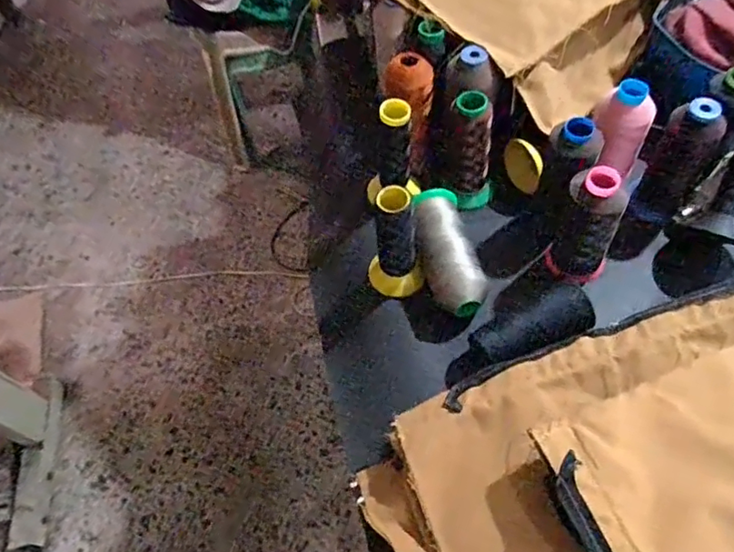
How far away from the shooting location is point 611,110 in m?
0.524

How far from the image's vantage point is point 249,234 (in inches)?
69.81

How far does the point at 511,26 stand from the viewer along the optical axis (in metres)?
0.597

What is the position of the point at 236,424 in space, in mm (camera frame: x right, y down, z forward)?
(-333, 388, 1422)

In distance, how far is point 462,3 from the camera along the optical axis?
0.616 meters

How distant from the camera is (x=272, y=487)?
1.313m

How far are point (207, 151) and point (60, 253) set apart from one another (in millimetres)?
574

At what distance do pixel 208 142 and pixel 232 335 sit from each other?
30.72 inches

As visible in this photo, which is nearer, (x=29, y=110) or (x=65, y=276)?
(x=65, y=276)

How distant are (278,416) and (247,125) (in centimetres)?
94.6

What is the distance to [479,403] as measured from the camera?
433 millimetres

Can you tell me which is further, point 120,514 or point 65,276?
point 65,276

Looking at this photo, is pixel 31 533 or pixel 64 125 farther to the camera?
pixel 64 125

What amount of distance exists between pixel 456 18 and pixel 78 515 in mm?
1357

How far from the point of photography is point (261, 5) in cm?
150.6

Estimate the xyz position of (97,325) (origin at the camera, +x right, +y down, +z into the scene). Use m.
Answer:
(-0.765, 0.147, 1.632)

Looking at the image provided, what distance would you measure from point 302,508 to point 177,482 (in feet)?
1.073

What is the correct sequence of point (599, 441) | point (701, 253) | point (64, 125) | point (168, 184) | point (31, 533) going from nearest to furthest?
point (599, 441)
point (701, 253)
point (31, 533)
point (168, 184)
point (64, 125)

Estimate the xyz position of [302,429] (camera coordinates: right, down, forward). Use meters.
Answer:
(-0.158, 0.390, 1.365)

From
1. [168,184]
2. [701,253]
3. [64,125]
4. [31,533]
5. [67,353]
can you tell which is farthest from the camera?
[64,125]

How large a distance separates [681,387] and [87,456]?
4.700ft

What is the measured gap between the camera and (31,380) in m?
1.552

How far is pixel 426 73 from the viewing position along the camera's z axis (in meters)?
0.577
